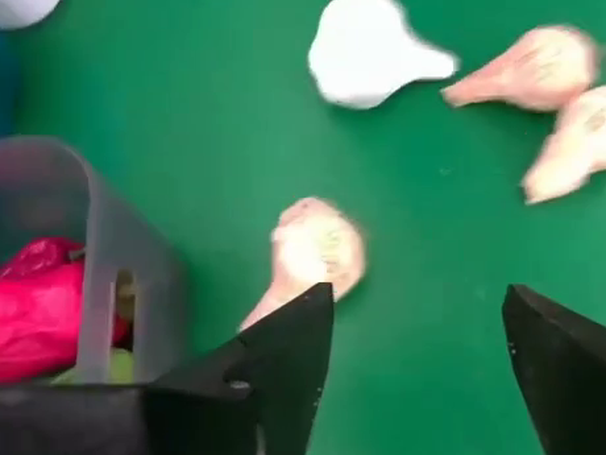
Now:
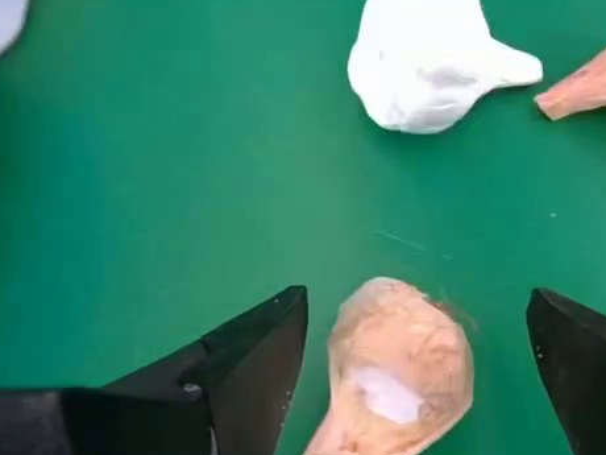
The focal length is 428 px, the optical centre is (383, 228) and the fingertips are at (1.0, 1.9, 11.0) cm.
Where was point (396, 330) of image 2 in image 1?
[311, 225]
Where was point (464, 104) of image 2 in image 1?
[387, 90]
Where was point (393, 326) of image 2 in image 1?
[310, 224]
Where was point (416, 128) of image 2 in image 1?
[353, 105]
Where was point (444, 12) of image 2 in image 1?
[375, 25]
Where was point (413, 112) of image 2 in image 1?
[349, 95]
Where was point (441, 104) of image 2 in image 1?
[369, 91]
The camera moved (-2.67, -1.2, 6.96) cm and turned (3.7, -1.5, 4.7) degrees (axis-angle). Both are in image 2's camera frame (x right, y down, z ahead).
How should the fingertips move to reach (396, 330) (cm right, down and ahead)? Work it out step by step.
In image 1: (311, 225)
Lens distortion: small
With the camera's turn undone = (311, 225) rotated by (-3.7, 1.5, -4.7) degrees = (323, 258)
Parallax in x = 323 - 396 = -73 px
Pixels from centre = 323 - 383 = -60 px
Depth = (focal length · move right - pixels from centre · move ahead) / parallax = (428 · (-2.67) - (-60) · 6.96) / (-73) = (-1142.76 - (-417.6)) / (-73) = -725.16 / (-73) = 9.9 cm
Right of the camera = (x - centre x) · depth / focal length = (396 - 383) · 9.9 / 428 = 0.3 cm
Down from the camera = (y - centre y) · depth / focal length = (330 - 228) · 9.9 / 428 = 2.4 cm
From the fingertips = (right, down, depth) - fingertips = (0.3, 2.4, 9.9) - (1.0, 1.9, 11.0) = (-0.7, 0.5, -1.1) cm
Between the fingers? yes
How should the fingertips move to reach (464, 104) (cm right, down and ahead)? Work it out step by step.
In image 1: (387, 90)
Lens distortion: small
With the camera's turn undone = (387, 90) rotated by (-3.7, 1.5, -4.7) degrees = (388, 120)
Parallax in x = 388 - 464 = -76 px
Pixels from centre = 388 - 383 = 5 px
Depth = (focal length · move right - pixels from centre · move ahead) / parallax = (428 · (-2.67) - 5 · 6.96) / (-76) = (-1142.76 - 34.8) / (-76) = -1177.56 / (-76) = 15.5 cm
Right of the camera = (x - centre x) · depth / focal length = (464 - 383) · 15.5 / 428 = 2.9 cm
Down from the camera = (y - centre y) · depth / focal length = (104 - 228) · 15.5 / 428 = -4.5 cm
From the fingertips = (right, down, depth) - fingertips = (2.9, -4.5, 15.5) - (1.0, 1.9, 11.0) = (1.9, -6.4, 4.5) cm
Between the fingers? no
